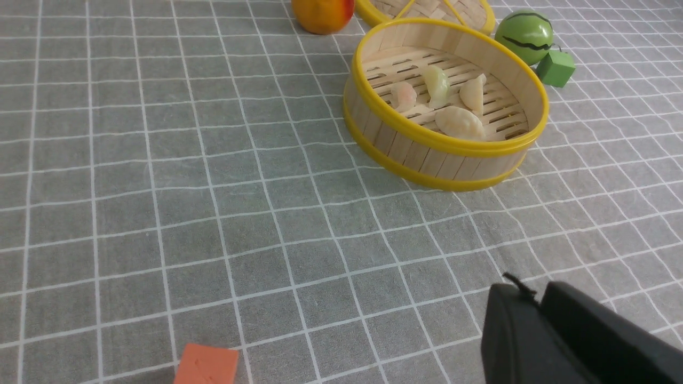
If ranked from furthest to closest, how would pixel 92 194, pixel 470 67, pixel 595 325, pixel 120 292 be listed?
pixel 470 67, pixel 92 194, pixel 120 292, pixel 595 325

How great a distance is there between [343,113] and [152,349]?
0.33 metres

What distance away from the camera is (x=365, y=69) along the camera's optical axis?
57.1cm

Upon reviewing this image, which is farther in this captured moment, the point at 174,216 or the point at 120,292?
the point at 174,216

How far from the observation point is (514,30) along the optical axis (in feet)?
2.11

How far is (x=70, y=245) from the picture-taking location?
0.38 meters

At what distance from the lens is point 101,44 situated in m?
0.55

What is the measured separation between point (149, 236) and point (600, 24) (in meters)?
0.89

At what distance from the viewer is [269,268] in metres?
0.41

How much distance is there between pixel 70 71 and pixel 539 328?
55.0 centimetres

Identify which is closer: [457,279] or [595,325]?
[595,325]

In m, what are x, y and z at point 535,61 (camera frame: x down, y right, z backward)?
(-0.188, 0.261, -0.663)

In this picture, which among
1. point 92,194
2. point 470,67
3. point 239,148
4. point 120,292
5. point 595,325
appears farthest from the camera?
point 470,67

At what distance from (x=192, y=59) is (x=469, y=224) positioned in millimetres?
367

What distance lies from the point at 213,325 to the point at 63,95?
29.4 centimetres

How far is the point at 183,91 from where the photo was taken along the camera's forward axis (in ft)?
1.73

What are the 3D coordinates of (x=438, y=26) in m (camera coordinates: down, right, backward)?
(-0.210, 0.113, -0.589)

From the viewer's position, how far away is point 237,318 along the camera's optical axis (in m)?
0.38

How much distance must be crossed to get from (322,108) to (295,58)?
3.76 inches

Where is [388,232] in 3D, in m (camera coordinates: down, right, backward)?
(0.033, 0.042, -0.466)

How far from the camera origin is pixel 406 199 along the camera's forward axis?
497 mm

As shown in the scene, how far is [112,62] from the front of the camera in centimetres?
53.1

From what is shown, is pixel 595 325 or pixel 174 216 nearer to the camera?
pixel 595 325
